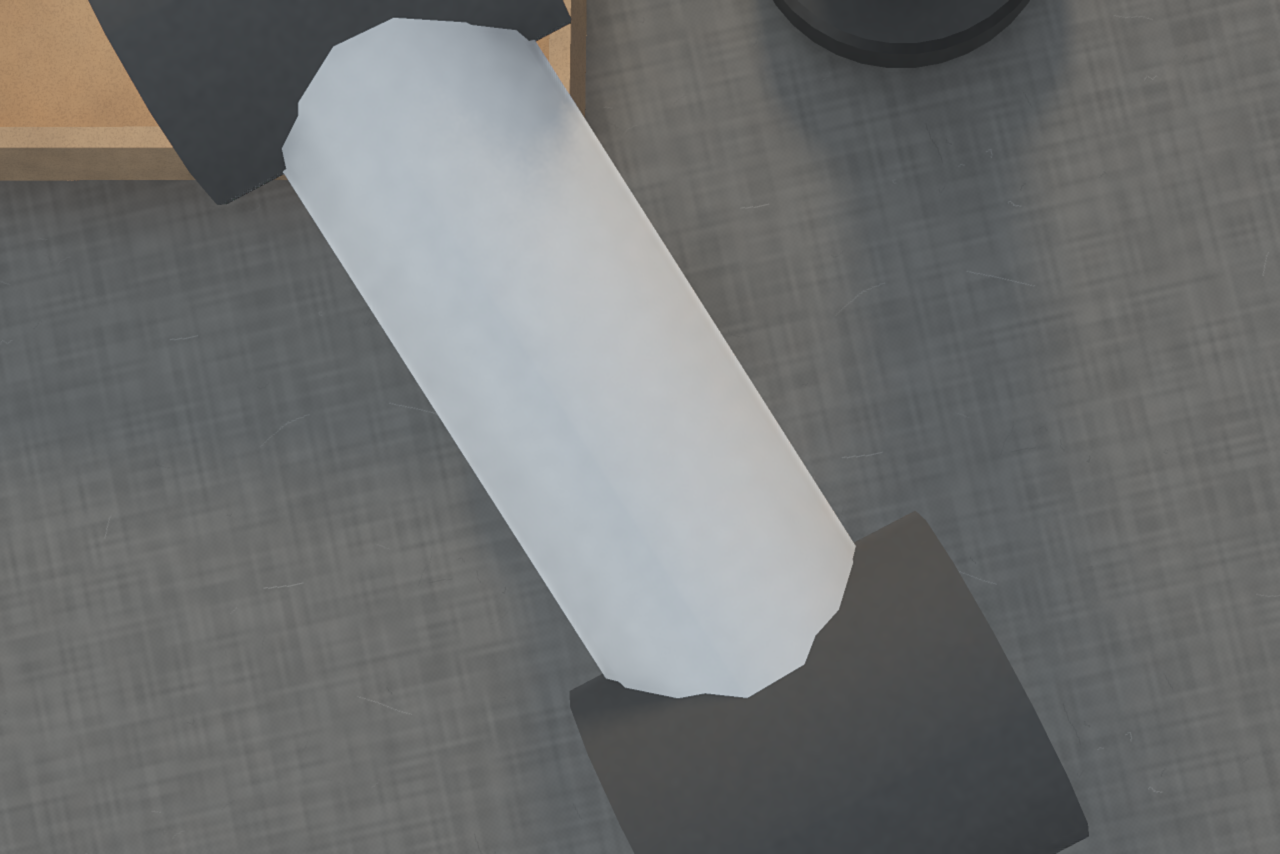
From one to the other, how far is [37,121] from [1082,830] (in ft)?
2.513

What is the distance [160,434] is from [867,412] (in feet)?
1.052

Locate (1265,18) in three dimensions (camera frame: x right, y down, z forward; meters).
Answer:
(0.281, -0.183, 1.197)

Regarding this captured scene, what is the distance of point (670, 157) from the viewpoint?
3.966 feet

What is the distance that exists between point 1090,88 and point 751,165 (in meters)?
0.156

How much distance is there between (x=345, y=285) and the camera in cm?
121.3

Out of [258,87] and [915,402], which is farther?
[915,402]

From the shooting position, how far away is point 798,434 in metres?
1.193

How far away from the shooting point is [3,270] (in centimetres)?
122.5

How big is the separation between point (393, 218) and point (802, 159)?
24.92 inches

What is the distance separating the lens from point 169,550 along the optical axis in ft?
3.960

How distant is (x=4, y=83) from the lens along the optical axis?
4.036 feet

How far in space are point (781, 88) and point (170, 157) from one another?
27.5cm

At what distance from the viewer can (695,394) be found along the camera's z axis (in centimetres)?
59.3

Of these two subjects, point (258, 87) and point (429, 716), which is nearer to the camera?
point (258, 87)

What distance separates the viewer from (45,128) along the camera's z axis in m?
1.152

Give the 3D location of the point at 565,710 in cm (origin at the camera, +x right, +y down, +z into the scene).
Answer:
(-3.3, 12.6, 118.8)

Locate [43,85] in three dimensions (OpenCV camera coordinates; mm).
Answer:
(-275, -157, 1229)

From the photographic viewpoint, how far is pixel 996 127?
1.200 metres

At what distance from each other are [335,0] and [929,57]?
64.2 cm
